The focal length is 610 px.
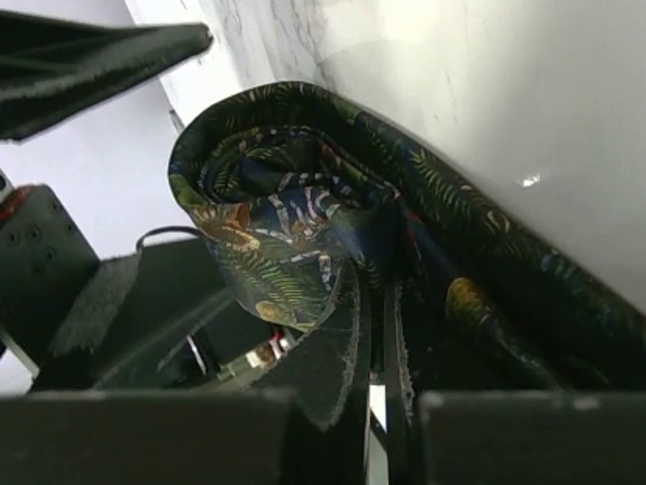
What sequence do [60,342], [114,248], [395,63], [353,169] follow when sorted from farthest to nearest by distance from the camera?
1. [114,248]
2. [60,342]
3. [353,169]
4. [395,63]

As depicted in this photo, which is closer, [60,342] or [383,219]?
[383,219]

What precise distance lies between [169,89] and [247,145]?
48.0 centimetres

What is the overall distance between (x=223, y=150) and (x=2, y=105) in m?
0.052

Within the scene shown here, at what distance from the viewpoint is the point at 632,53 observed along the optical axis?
57mm

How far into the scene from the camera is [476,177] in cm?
10.1

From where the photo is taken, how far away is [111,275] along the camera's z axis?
23.6 centimetres

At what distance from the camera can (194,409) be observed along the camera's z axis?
0.036 metres

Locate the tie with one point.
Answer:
(284, 208)

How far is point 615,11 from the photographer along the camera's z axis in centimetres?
5.6

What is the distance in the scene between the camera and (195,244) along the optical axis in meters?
0.232

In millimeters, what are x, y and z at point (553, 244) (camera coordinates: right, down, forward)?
(34, 0, 89)

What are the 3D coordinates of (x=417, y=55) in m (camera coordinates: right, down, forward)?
(0.016, -0.031, 0.099)

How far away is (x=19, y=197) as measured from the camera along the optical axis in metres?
0.215

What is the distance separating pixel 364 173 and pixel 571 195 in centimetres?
6.5

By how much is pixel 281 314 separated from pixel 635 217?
11.3 cm

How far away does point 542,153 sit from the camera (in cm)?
8.0

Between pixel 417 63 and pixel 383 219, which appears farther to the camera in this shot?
pixel 383 219
